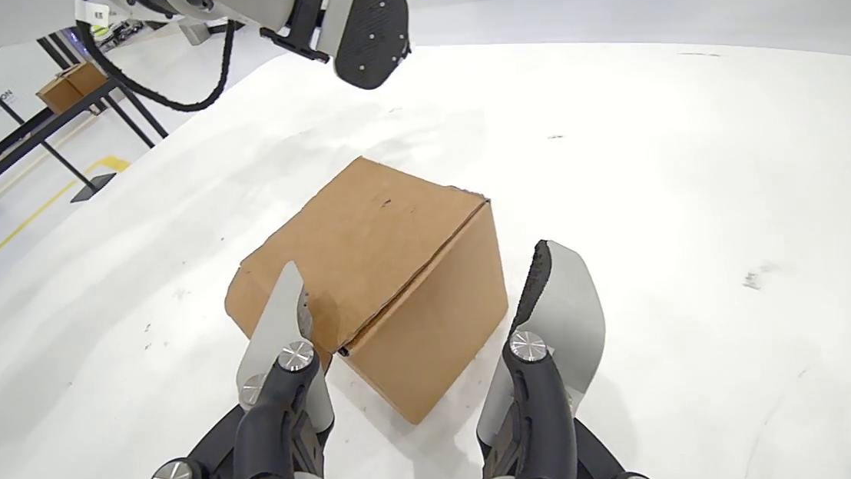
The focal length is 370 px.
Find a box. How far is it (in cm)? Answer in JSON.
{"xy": [397, 258], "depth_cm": 12.9}
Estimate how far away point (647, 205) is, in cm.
20.9
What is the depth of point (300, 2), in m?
0.206
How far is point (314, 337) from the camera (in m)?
0.122
